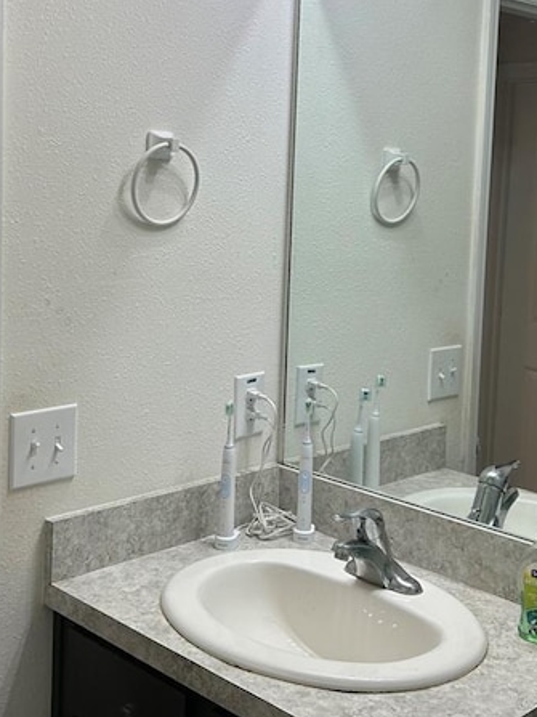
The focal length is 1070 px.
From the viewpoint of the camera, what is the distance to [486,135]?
5.90 ft

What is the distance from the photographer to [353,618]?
1769 millimetres

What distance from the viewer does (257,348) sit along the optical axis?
2058 millimetres

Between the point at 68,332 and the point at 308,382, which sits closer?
the point at 68,332

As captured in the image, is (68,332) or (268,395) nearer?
(68,332)

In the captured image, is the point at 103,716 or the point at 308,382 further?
the point at 308,382

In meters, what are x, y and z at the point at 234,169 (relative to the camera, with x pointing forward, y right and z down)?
(1.95, -0.06, -0.35)

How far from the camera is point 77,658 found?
1769mm

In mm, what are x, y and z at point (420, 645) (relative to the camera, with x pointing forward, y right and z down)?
(1653, 229, 430)

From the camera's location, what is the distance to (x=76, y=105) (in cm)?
168

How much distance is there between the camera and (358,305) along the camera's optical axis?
2021 mm

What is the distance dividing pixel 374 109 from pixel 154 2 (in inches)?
17.8

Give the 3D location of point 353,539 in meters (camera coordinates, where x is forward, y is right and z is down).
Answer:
(1.78, 0.14, 0.29)

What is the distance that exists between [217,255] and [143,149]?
0.26 metres

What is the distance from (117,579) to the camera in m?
1.80

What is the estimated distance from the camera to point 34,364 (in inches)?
67.1

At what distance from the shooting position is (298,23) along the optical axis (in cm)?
201

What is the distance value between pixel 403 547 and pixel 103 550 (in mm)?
519

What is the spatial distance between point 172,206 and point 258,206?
0.22 m

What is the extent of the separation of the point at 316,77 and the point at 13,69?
638 mm

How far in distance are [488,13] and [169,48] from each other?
1.80 feet
